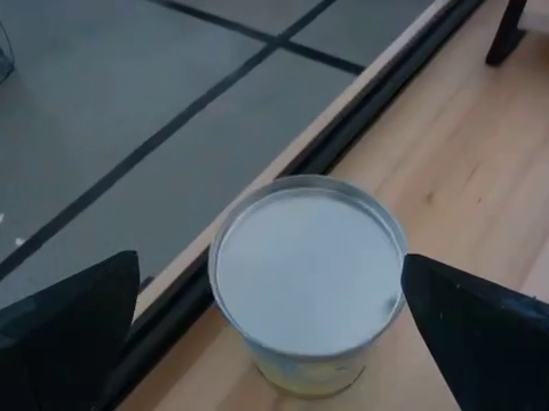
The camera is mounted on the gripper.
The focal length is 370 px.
Please state the horizontal and vertical adjustment that aligns the gripper's axis with the can located at (308, 251). In mm, please. No need to be exact. Answer: 10 millimetres to the right / 0 millimetres up.
